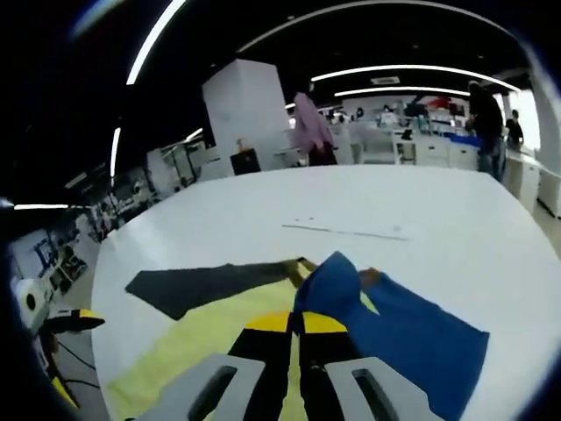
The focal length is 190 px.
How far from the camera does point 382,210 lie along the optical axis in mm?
400

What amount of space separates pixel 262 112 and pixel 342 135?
140.6cm

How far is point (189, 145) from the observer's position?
414.6 centimetres

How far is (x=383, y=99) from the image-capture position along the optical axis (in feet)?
14.09

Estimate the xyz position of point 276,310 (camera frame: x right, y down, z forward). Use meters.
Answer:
(-0.018, 0.110, 0.226)

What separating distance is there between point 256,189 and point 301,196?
0.30 meters

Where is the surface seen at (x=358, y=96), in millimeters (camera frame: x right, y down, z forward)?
(2209, -4183, 4671)

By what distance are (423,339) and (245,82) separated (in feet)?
10.59

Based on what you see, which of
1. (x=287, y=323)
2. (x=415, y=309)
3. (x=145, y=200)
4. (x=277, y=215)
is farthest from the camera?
(x=145, y=200)

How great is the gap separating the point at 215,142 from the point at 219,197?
2.70m

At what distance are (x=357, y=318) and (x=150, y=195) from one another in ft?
18.00

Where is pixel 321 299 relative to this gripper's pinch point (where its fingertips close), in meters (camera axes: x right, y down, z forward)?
(0.014, 0.004, 0.014)

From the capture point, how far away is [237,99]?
2.32m

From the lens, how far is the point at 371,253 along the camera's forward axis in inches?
11.38

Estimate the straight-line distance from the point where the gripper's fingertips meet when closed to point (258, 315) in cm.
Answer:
12.7

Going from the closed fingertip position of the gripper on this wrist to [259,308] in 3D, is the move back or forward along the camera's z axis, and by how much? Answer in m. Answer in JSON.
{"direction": "forward", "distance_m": 0.106}

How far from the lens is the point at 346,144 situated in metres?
2.02

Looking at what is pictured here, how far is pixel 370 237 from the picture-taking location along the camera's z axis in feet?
1.07

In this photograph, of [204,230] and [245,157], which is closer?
[204,230]

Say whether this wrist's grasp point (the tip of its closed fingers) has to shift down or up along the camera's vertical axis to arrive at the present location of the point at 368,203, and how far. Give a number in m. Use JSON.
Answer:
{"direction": "up", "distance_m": 0.112}

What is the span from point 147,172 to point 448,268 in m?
5.68

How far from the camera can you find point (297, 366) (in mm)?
149

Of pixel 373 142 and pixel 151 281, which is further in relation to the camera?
pixel 373 142

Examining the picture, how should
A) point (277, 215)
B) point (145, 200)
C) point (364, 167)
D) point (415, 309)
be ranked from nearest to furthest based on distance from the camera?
point (415, 309) < point (277, 215) < point (364, 167) < point (145, 200)

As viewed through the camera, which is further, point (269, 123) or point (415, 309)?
point (269, 123)

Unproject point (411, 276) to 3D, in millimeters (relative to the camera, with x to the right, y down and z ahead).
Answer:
(173, 73, 219)

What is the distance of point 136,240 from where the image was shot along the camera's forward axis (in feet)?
2.15
